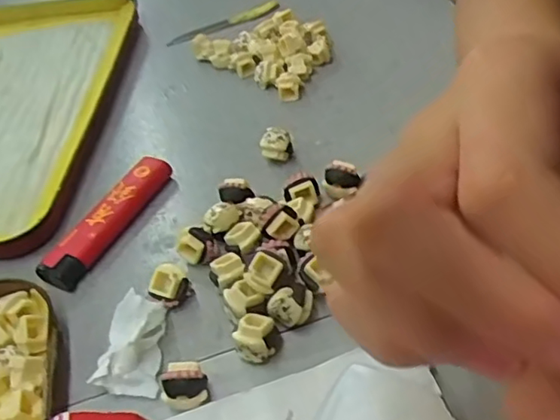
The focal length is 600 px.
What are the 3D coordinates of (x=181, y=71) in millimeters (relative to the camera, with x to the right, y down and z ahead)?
(-61, -87, 375)

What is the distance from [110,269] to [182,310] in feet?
0.147

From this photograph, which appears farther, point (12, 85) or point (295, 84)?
point (12, 85)

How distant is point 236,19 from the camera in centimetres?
40.9

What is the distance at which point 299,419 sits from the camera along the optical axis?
0.203 m

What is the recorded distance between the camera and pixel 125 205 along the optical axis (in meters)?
0.280

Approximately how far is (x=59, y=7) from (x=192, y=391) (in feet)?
1.077

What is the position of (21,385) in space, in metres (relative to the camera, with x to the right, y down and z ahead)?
(-0.093, 0.063, 0.216)

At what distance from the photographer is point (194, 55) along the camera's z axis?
37.9 cm

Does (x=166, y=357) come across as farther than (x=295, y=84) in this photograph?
No

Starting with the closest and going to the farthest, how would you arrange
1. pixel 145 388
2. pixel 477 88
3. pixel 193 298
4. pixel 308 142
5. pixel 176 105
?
pixel 477 88 → pixel 145 388 → pixel 193 298 → pixel 308 142 → pixel 176 105

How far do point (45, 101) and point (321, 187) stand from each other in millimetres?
193

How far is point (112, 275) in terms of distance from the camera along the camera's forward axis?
0.868 feet

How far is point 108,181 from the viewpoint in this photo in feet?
1.041

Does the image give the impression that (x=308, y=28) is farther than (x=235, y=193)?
Yes

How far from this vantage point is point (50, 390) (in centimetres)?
22.0

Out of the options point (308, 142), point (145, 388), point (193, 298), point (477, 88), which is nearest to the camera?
point (477, 88)

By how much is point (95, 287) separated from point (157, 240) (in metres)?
0.034

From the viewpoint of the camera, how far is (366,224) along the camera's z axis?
0.112 m

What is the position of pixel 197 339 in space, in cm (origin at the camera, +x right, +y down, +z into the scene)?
(-3.2, 5.1, 23.6)

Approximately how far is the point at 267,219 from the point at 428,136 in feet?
0.384

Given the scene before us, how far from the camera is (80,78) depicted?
36.4 centimetres

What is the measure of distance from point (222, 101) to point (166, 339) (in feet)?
0.528
